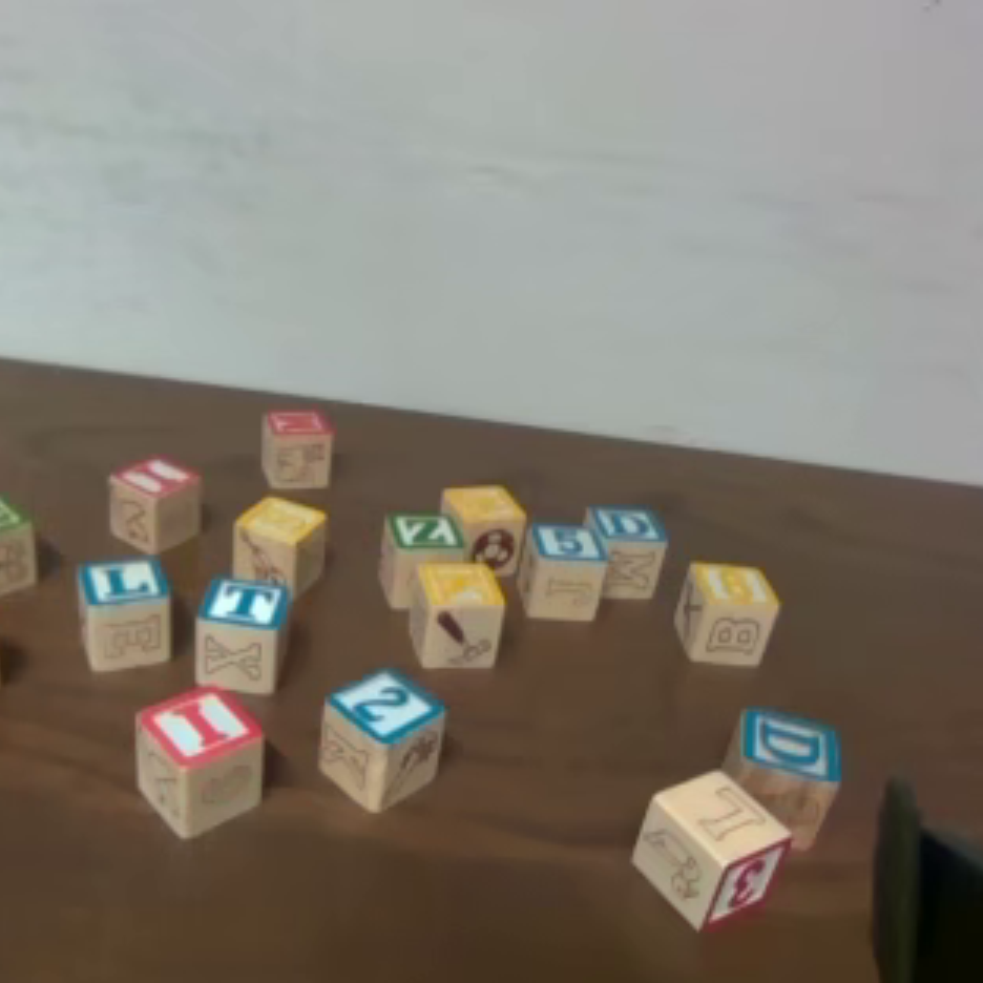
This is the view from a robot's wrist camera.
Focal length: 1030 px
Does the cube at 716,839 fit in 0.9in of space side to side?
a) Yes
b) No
b)

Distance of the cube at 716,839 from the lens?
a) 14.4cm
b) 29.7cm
b)

